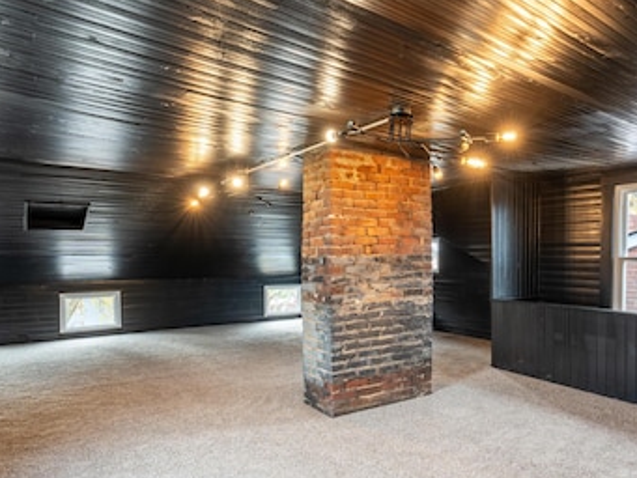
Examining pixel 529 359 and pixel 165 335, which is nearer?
pixel 529 359

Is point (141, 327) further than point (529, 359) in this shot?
Yes

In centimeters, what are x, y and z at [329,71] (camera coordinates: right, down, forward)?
(7, -80, 250)

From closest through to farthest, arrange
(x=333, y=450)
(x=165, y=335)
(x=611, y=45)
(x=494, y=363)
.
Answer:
(x=611, y=45), (x=333, y=450), (x=494, y=363), (x=165, y=335)

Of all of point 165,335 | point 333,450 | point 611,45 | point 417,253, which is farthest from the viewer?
point 165,335

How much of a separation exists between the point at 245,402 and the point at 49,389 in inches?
81.9

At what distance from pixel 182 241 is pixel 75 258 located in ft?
4.57

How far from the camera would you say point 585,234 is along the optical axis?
4.97 metres

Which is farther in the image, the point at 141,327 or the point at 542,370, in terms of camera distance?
the point at 141,327

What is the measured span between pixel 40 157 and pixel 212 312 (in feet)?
15.8

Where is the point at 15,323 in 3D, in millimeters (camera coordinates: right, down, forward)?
(-4259, 1254, 7794)

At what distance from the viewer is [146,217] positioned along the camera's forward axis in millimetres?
6925

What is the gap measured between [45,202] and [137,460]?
3930 millimetres

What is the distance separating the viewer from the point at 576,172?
4996 millimetres

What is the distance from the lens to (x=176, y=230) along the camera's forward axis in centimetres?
752

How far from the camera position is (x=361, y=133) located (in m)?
3.56

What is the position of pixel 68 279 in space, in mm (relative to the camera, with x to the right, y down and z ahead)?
(-3686, 640, 8114)

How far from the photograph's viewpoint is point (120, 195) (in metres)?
6.23

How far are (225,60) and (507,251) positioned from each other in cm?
386

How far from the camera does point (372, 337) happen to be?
3918mm

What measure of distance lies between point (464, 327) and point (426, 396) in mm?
3484

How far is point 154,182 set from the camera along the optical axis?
241 inches

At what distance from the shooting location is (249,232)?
26.1ft
